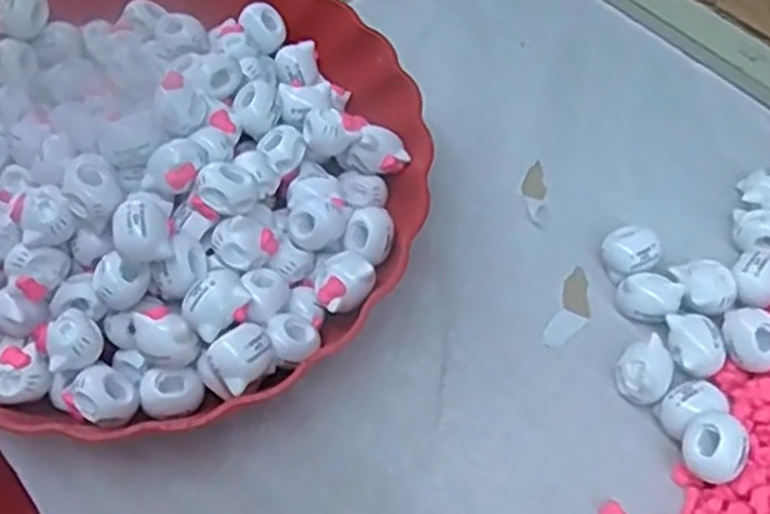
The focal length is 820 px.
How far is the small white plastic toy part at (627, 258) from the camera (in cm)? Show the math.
Edges: (601, 262), (659, 238)
True size ≈ 2.8 cm
Size in the image = √((659 − 601)² + (262 − 238)²) = 63 px
Depth = focal length × true size / size in the image = 820 × 2.8 / 63 = 36.4 cm
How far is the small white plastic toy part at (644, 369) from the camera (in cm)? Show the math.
Edges: (652, 333), (652, 405)
True size ≈ 2.9 cm
Size in the image = 405 − 333 = 72 px
Depth = focal length × true size / size in the image = 820 × 2.9 / 72 = 33.0 cm
